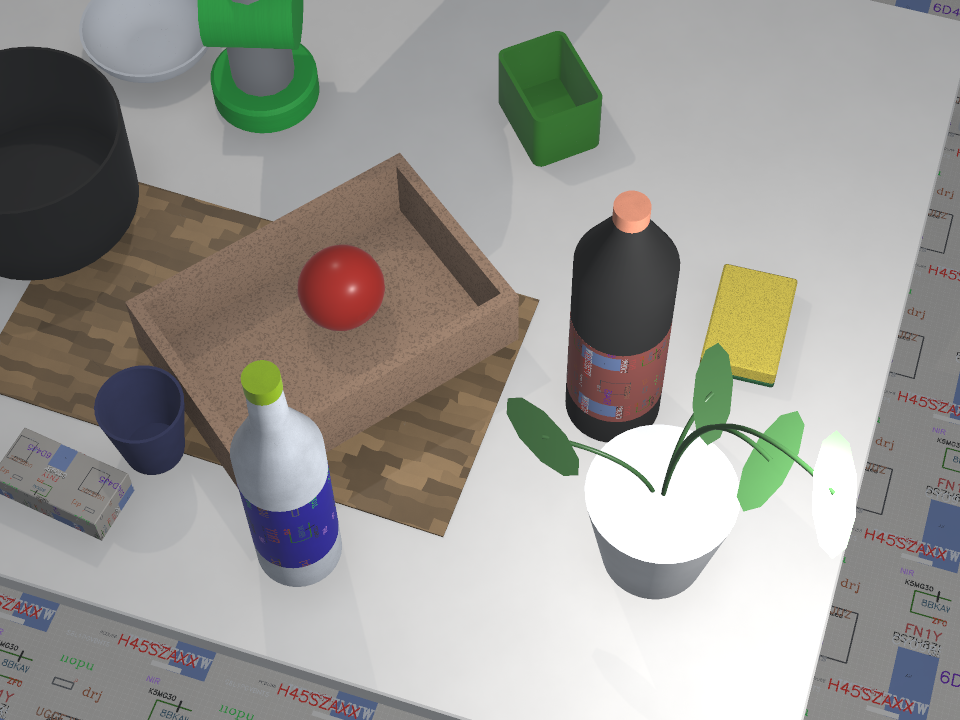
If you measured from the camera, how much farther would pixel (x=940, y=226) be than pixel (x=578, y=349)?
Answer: about 1.35 m
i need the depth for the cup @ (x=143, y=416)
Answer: about 1.68 m
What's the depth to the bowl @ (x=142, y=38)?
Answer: about 1.93 m
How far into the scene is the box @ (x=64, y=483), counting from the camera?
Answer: about 1.62 m
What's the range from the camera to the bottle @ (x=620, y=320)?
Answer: about 1.50 m
